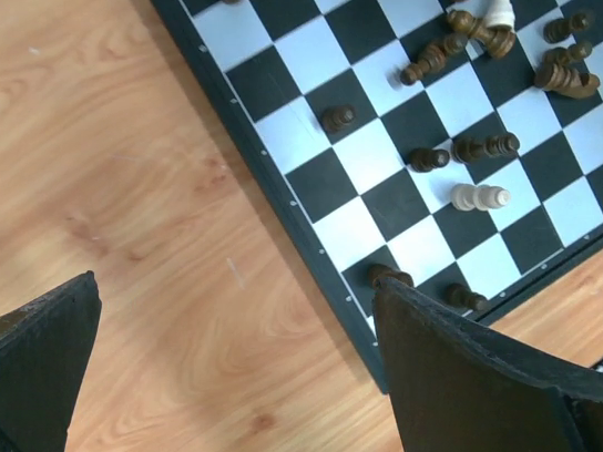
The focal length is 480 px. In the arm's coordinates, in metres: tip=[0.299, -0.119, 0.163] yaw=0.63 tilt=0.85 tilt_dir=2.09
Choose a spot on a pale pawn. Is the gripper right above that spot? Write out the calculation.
Pale pawn: pixel (481, 196)
Going straight down, the gripper lands at: (204, 242)
Gap right in the picture ≈ 0.160 m
Gap up in the picture ≈ 0.032 m
Picture right, in the arm's axes = (cos(yaw), sin(yaw)) = (cos(0.63), sin(0.63)) = (0.808, 0.589)
Picture up, in the arm's axes = (-sin(yaw), cos(yaw)) = (-0.589, 0.808)
Move = gap right × picture right + gap up × picture up = 0.160 × (0.808, 0.589) + 0.032 × (-0.589, 0.808) = (0.110, 0.120) m
New position = tip + move = (0.299, -0.119) + (0.110, 0.120) = (0.409, 0.001) m
Length of the move = √(0.110² + 0.120²) = 0.163 m
Lined up (within 0.02 m)? 0.163 ≥ 0.02, so no
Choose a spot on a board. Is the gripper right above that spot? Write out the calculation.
Board: pixel (298, 51)
Going straight down, the gripper lands at: (204, 242)
Gap right in the picture ≈ 0.054 m
Gap up in the picture ≈ 0.118 m
Picture right, in the arm's axes = (cos(yaw), sin(yaw)) = (cos(0.63), sin(0.63)) = (0.808, 0.589)
Picture up, in the arm's axes = (-sin(yaw), cos(yaw)) = (-0.589, 0.808)
Move = gap right × picture right + gap up × picture up = 0.054 × (0.808, 0.589) + 0.118 × (-0.589, 0.808) = (-0.026, 0.127) m
New position = tip + move = (0.299, -0.119) + (-0.026, 0.127) = (0.273, 0.008) m
Length of the move = √((-0.026)² + 0.127²) = 0.130 m
Lined up (within 0.02 m)? 0.130 ≥ 0.02, so no
